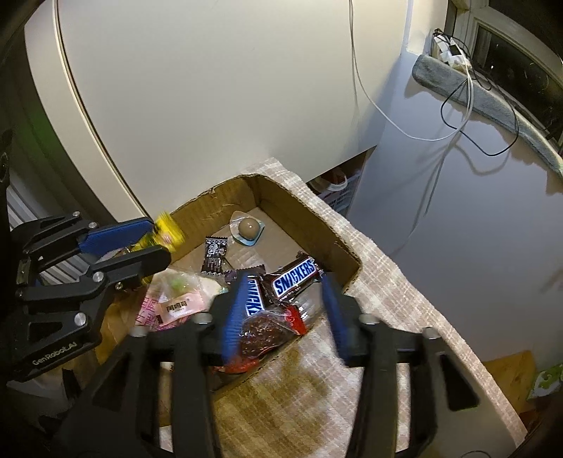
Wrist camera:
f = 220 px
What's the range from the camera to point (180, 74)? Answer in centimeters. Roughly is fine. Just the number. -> 18
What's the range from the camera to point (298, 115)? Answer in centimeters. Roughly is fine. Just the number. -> 35
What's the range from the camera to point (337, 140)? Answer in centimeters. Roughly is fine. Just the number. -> 47
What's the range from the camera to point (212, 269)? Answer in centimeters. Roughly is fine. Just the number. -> 23
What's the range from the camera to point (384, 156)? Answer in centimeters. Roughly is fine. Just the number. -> 61
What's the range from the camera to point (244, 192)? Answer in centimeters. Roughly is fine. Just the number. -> 26
